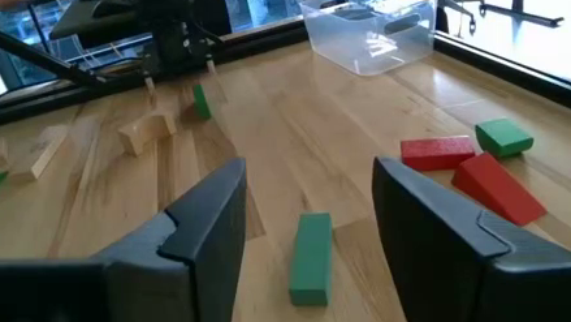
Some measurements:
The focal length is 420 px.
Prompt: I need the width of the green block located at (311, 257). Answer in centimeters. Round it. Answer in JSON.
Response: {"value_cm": 3}

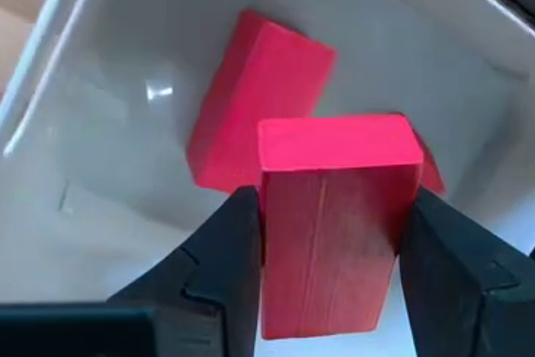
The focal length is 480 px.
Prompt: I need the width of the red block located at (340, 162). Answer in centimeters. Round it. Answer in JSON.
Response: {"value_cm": 3}

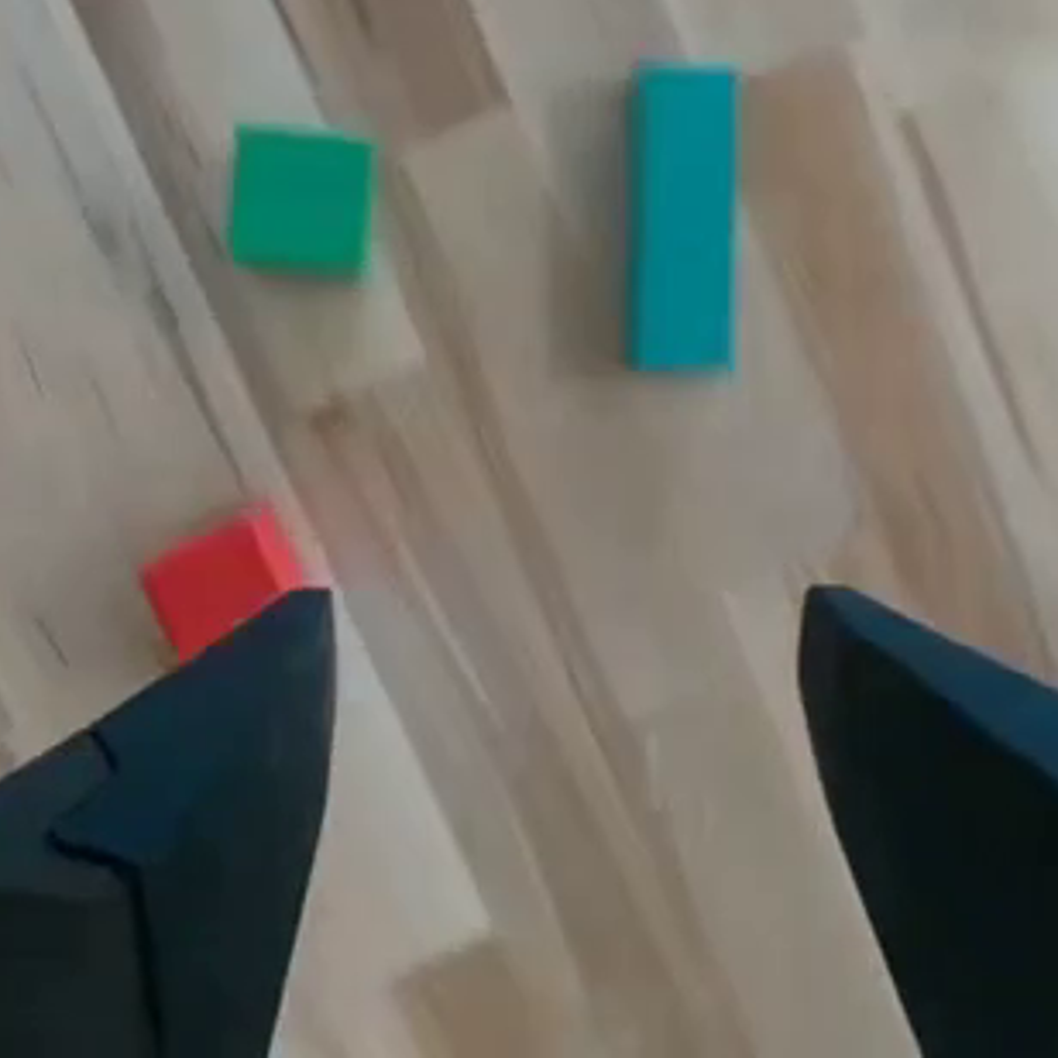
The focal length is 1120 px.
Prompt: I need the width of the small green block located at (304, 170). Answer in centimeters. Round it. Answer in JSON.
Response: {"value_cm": 3}

